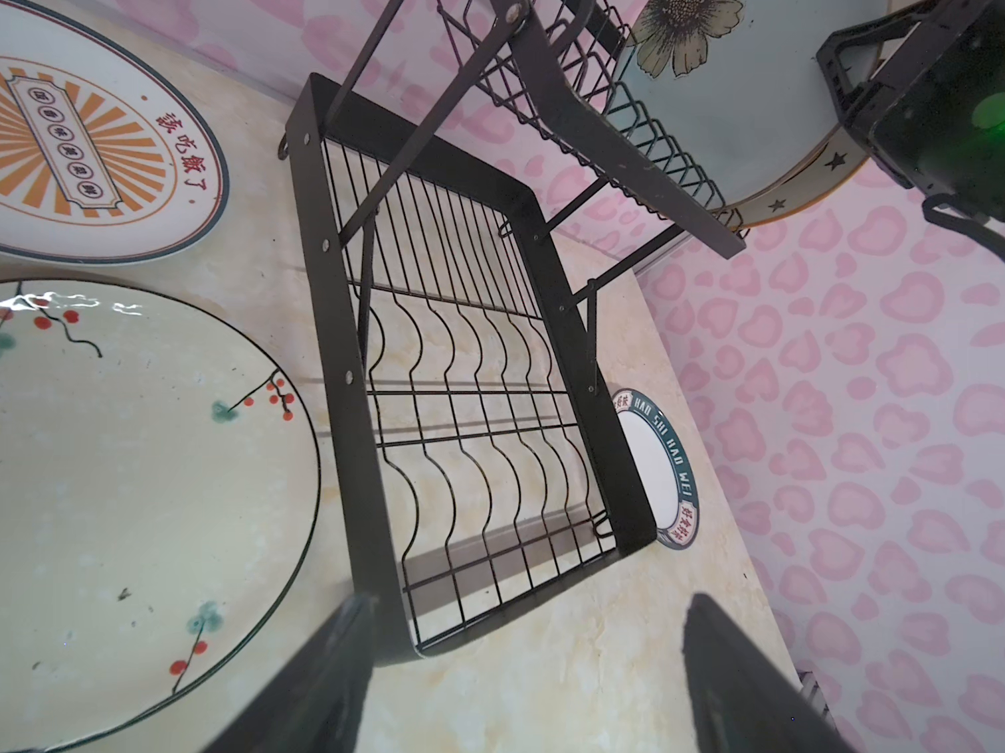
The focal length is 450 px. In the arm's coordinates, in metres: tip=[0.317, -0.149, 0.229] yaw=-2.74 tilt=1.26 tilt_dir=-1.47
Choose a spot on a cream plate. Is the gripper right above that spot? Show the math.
Cream plate: pixel (66, 161)
Spot straight below the gripper: (211, 698)
Gap right in the picture ≈ -0.176 m
Gap up in the picture ≈ 0.241 m
Picture right, in the arm's axes = (cos(yaw), sin(yaw)) = (cos(-2.74), sin(-2.74)) = (-0.920, -0.391)
Picture up, in the arm's axes = (-sin(yaw), cos(yaw)) = (0.391, -0.920)
Move = gap right · picture right + gap up · picture up = -0.176 · (-0.920, -0.391) + 0.241 · (0.391, -0.920) = (0.256, -0.153) m
Target = tip + move = (0.317, -0.149) + (0.256, -0.153) = (0.573, -0.302) m
Length of the move = √(0.256² + (-0.153)²) = 0.298 m
Lined up (within 0.02 m)? 0.298 ≥ 0.02, so no
